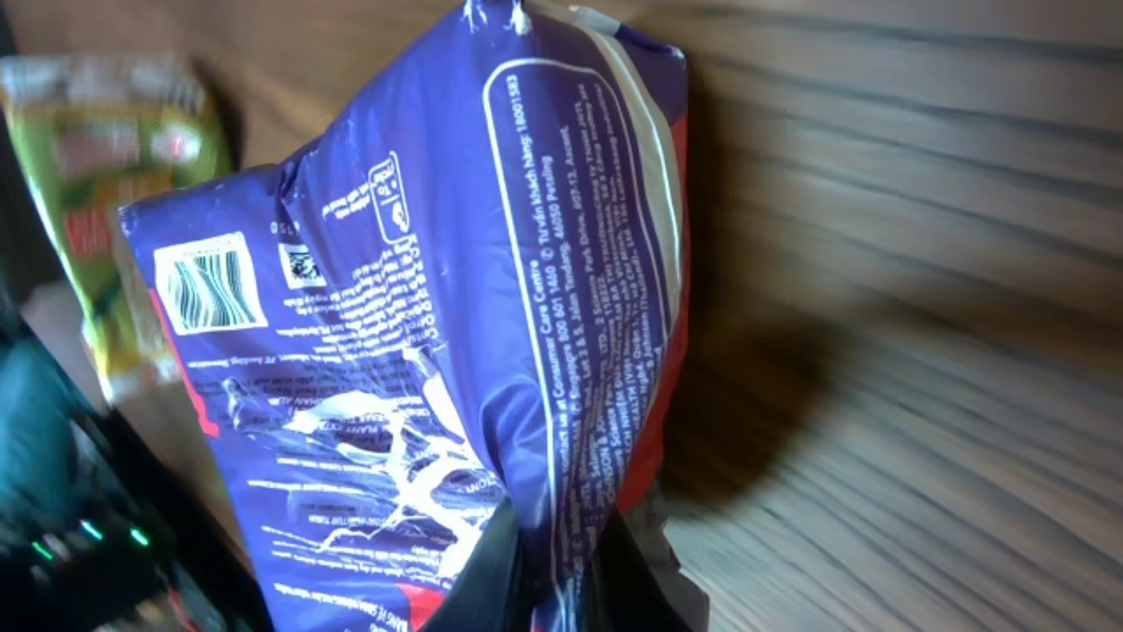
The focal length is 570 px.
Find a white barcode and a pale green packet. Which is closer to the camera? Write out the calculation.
White barcode: pixel (204, 269), depth: about 11.5 cm
Pale green packet: pixel (111, 116), depth: about 17.8 cm
Depths: 11.5 < 17.8
Closer: white barcode
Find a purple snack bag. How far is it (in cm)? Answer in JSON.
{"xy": [418, 281], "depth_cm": 9.2}
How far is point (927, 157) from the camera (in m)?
0.088
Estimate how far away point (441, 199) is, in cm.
8.2
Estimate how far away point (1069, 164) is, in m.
0.078
